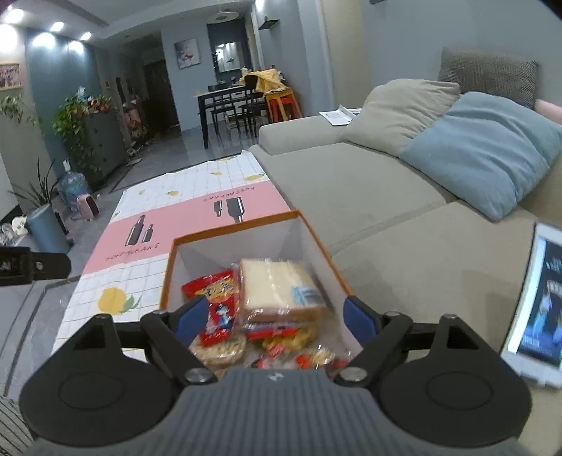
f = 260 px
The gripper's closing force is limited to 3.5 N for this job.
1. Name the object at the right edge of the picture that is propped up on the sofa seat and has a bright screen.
It is a tablet with a white frame.
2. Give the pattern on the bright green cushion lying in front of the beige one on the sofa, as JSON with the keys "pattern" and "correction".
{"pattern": "plain", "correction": "The cushion in front of the beige one is blue, not bright green."}
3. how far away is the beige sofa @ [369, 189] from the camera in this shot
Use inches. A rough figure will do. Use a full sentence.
The beige sofa @ [369, 189] is at a depth of 27 in.
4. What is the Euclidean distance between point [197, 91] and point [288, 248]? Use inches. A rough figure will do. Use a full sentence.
Point [288, 248] lies at a distance from point [197, 91] of about 199 in.
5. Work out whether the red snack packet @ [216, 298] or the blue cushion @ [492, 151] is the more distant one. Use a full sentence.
Between the red snack packet @ [216, 298] and the blue cushion @ [492, 151], the object deeper in the scene is the blue cushion.
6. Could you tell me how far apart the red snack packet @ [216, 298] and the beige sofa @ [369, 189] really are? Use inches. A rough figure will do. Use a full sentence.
The distance from the red snack packet @ [216, 298] to the beige sofa @ [369, 189] is 20 in.
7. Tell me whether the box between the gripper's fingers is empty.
No, the box has several packets in it.
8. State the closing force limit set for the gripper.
The gripper's closing force limit is 3.5 N.
